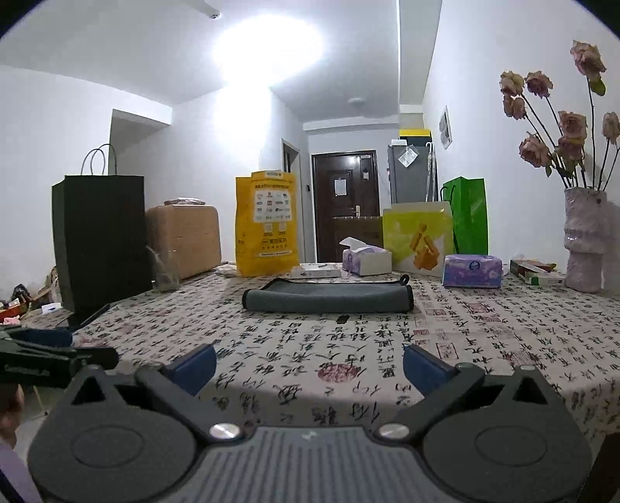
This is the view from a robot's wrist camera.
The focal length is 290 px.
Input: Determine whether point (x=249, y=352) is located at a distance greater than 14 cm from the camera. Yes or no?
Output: Yes.
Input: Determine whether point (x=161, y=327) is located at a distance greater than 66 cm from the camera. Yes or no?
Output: No.
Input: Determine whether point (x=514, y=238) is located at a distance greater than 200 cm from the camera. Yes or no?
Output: No.
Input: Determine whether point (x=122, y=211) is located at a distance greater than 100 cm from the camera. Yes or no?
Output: No.
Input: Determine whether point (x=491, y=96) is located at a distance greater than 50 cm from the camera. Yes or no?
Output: Yes.
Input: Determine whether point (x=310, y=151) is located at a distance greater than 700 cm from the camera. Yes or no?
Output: No.
